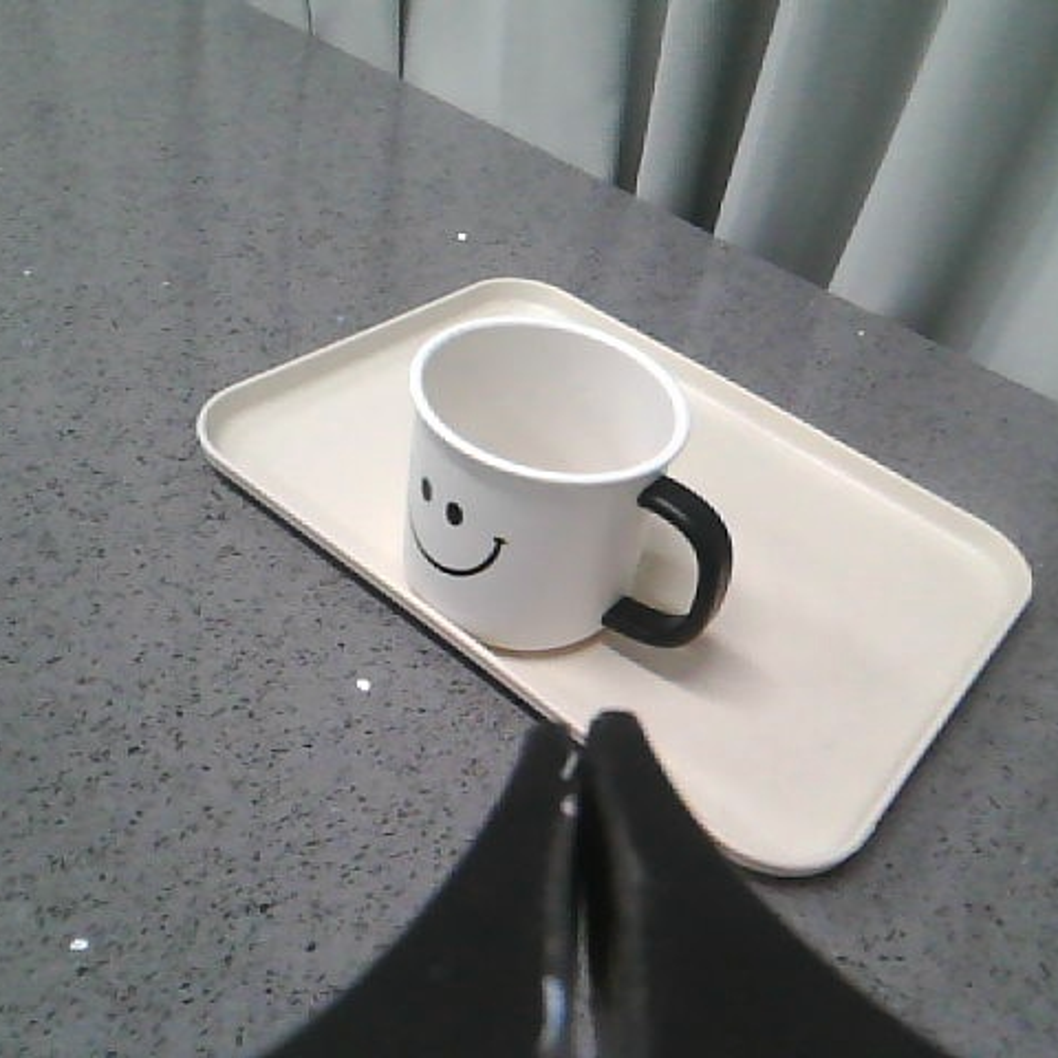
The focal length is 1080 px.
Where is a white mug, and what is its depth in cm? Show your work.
Location: (547, 424)
Edges: (567, 325), (567, 644)
Size in the image = 644 - 325 = 319 px
True size ≈ 11.4 cm
Depth = focal length · true size / size in the image = 1080 · 11.4 / 319 = 38.6 cm
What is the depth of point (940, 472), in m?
0.525
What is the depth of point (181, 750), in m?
0.335
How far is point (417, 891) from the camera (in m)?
0.314
